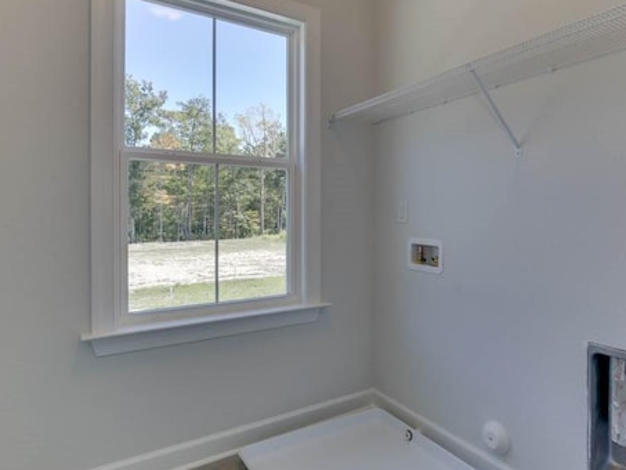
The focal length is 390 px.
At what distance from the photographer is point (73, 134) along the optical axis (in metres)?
1.68

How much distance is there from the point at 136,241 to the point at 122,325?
365 millimetres

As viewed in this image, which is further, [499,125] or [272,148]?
[272,148]

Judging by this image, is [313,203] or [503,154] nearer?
[503,154]

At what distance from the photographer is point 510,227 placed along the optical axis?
5.07 feet

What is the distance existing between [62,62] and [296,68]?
1.04 meters

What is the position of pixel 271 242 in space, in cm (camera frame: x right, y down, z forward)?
(-21, 4, 212)

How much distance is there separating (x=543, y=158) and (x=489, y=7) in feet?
2.37

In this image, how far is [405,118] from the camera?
82.2 inches

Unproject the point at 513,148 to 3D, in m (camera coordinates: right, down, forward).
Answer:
(0.82, -0.35, 1.52)

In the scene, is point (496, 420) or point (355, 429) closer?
point (496, 420)

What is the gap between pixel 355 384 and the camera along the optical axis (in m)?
2.32

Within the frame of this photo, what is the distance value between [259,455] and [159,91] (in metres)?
1.73

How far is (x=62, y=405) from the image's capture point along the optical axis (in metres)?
1.68

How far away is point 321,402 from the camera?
221 centimetres

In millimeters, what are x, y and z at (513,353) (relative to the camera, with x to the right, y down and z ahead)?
(831, 489, 1544)

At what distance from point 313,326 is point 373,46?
1.67 m

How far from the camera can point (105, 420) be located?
5.75ft

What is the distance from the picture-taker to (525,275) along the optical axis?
1.49m

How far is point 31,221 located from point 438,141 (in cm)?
175

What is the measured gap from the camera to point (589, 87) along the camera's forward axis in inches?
49.8
